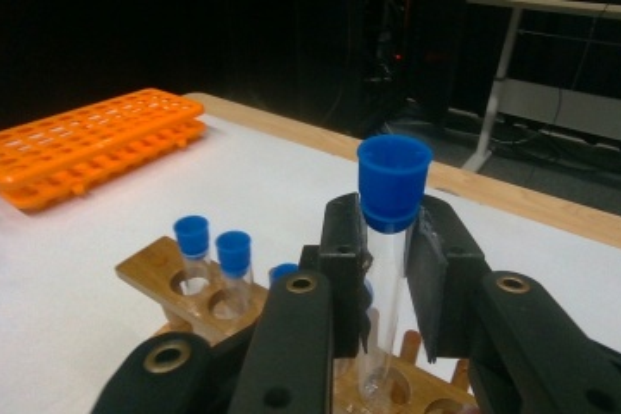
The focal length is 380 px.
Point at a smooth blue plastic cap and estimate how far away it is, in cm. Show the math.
Position in the image: (233, 242)
Opposite edges: (232, 232), (232, 276)
Apparent size = 276 − 232 = 44 px
Actual size ≈ 2.1 cm
Distance from the camera = focal length × actual size / apparent size = 380 × 2.1 / 44 = 18.1 cm
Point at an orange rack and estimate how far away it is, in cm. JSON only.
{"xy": [64, 152], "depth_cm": 40.3}
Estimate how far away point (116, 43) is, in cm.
122.3
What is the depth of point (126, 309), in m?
0.293
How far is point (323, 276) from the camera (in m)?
0.071
